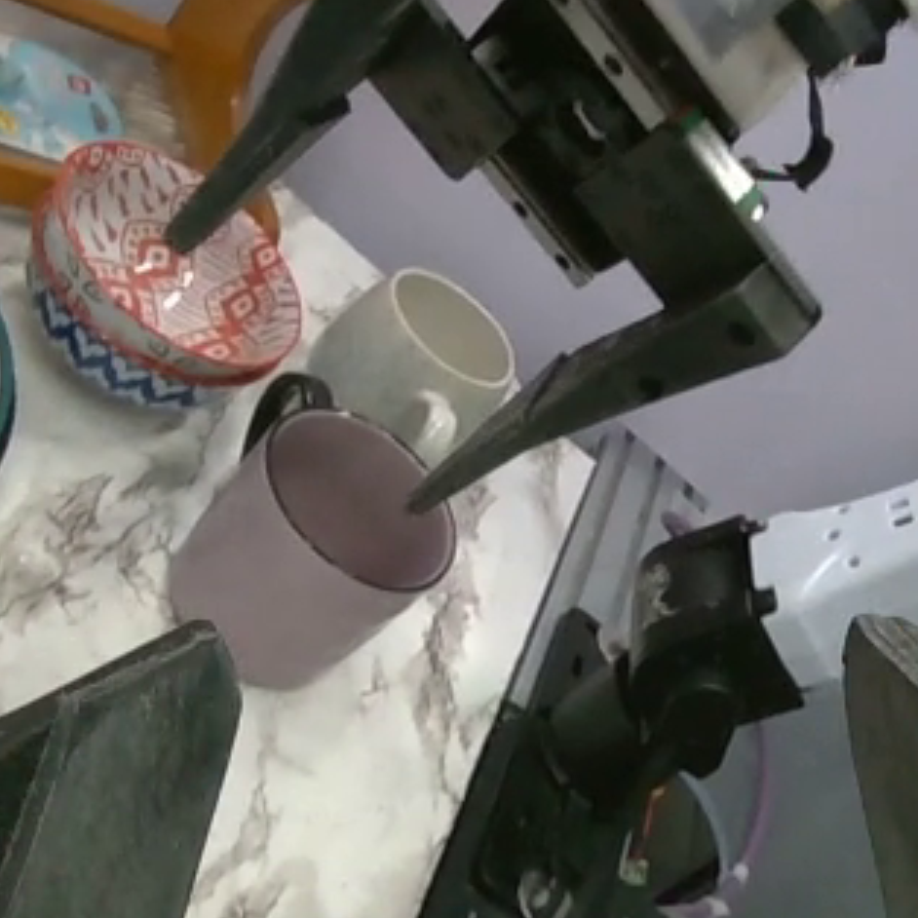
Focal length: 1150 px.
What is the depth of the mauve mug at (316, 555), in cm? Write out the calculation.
True span: about 7.8 cm
Edge pixels: (235, 478), (386, 621)
Span in the image = sqrt((386 - 235)^2 + (621 - 478)^2) = 208 px
Depth = focal length * true span / span in the image = 1150 * 7.8 / 208 = 43.1 cm
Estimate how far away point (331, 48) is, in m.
0.272
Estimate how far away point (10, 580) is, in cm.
42.2
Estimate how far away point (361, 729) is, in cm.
49.7
